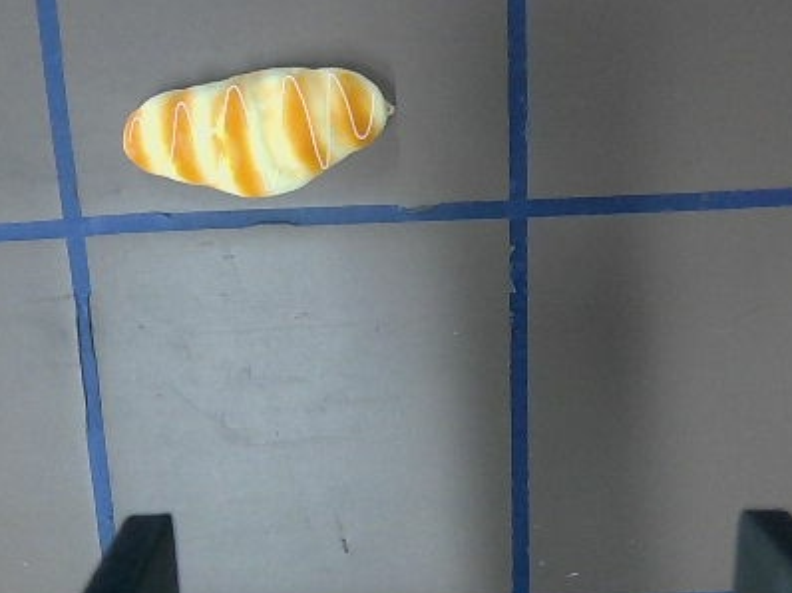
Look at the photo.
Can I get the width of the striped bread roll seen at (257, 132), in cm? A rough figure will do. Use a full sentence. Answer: Width-wise, the striped bread roll seen at (257, 132) comes in at 6 centimeters.
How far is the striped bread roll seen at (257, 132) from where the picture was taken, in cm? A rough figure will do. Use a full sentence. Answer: From where the picture was taken, the striped bread roll seen at (257, 132) is about 46 centimeters away.
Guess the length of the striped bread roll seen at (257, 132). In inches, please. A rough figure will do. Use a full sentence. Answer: Judging from the image, the striped bread roll seen at (257, 132) is about 5 inches long.
